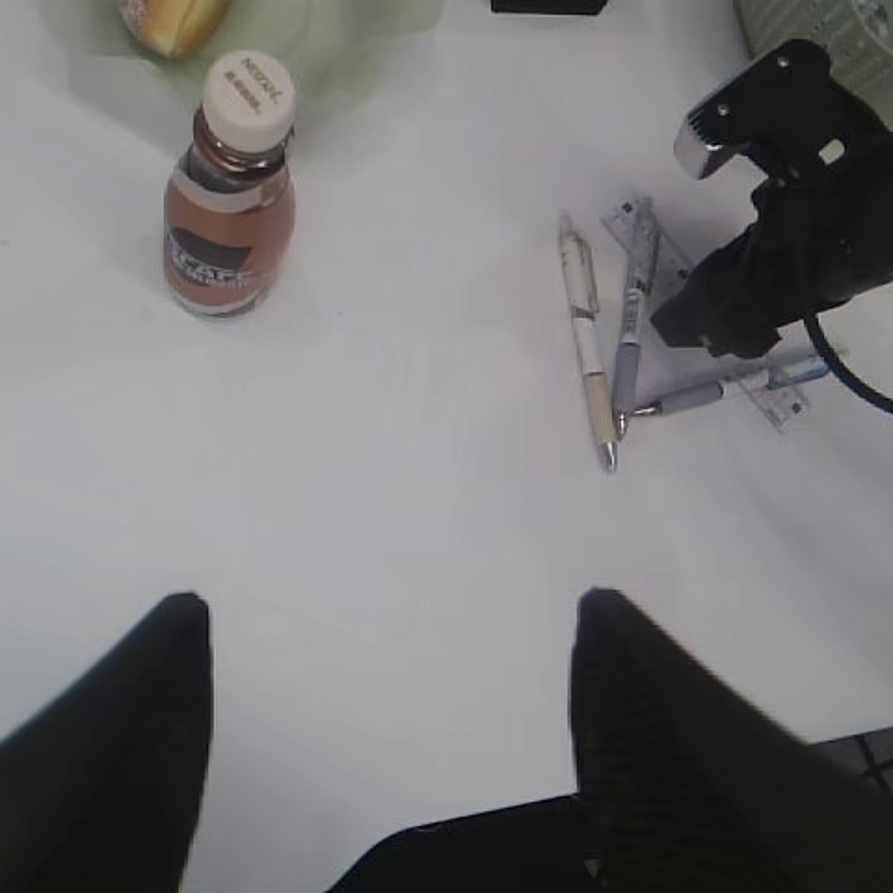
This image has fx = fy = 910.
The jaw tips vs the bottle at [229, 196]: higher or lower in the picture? In the picture, the jaw tips appear lower than the bottle at [229, 196].
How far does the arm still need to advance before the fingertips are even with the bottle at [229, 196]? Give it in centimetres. About 26.4 cm.
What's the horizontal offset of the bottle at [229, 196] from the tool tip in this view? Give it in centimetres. Approximately 6.2 cm left.
